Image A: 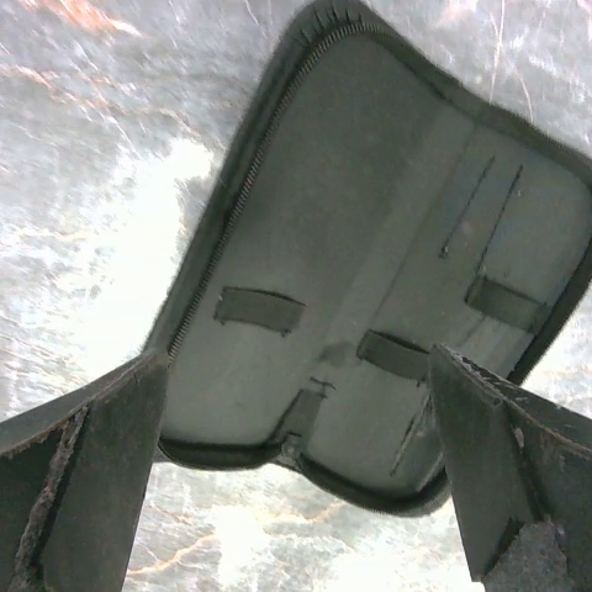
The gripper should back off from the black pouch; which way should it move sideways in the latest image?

Left

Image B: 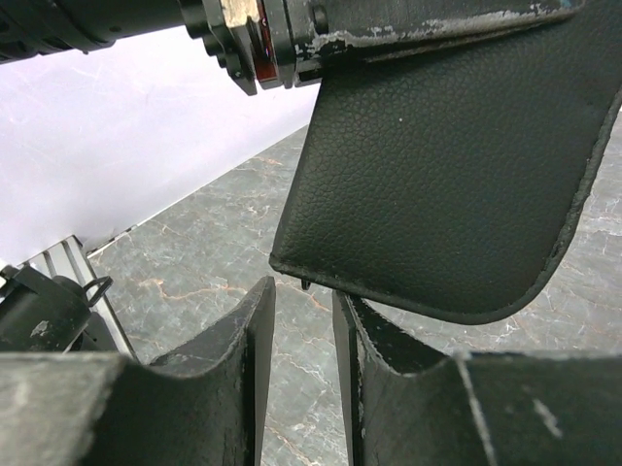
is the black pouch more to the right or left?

Right

